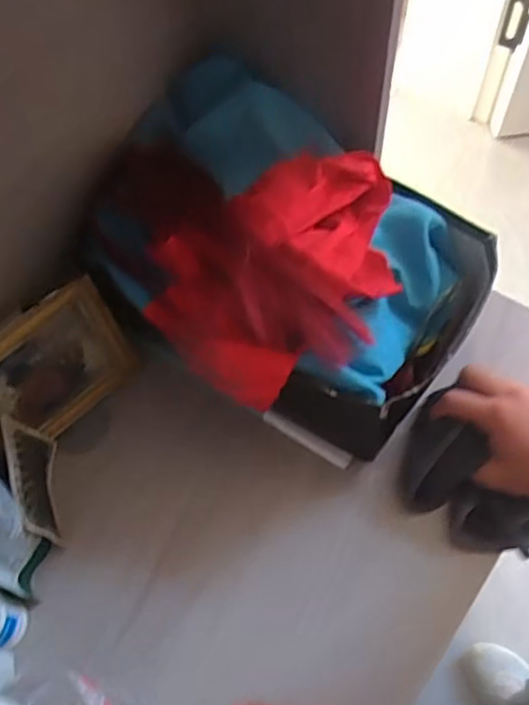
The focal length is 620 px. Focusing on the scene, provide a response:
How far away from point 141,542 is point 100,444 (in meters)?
0.104

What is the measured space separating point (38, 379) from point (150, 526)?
167 mm

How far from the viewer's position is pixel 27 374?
550 millimetres

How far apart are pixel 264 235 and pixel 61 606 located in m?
0.354

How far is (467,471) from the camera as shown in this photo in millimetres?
516

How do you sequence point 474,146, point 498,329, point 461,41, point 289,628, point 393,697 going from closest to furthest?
point 393,697 → point 289,628 → point 498,329 → point 461,41 → point 474,146

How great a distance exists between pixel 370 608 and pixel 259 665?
10.8 cm

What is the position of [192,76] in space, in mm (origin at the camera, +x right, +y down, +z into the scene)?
(-60, -222, 571)

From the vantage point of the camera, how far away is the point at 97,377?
59.8 cm

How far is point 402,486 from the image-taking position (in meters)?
0.540

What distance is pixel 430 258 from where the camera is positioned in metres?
0.548

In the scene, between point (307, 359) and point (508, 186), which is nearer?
point (307, 359)

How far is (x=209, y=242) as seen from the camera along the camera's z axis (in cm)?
50.3

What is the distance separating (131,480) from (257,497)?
0.398ft

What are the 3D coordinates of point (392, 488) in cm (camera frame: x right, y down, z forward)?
(11.4, 12.3, 54.2)

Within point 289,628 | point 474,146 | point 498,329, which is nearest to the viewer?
point 289,628

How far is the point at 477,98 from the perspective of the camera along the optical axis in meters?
1.751

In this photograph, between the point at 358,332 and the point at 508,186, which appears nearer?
the point at 358,332

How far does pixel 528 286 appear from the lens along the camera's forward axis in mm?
1656

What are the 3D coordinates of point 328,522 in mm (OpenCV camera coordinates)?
(59, 158, 554)

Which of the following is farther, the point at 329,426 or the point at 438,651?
the point at 329,426

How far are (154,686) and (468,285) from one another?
0.432 meters

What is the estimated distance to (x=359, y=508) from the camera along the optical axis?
55.0cm
